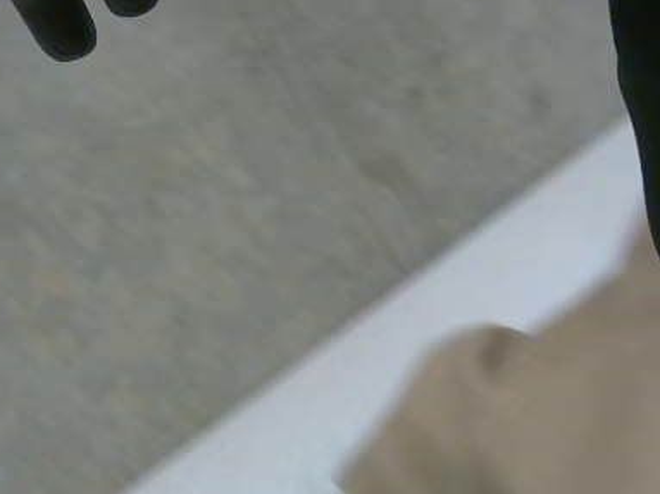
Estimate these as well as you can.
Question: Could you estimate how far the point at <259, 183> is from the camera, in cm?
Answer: 62.3

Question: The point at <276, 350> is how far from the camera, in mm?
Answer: 642

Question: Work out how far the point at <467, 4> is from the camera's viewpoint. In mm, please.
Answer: 662

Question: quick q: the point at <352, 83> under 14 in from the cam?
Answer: No.

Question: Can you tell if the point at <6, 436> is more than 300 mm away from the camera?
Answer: Yes.

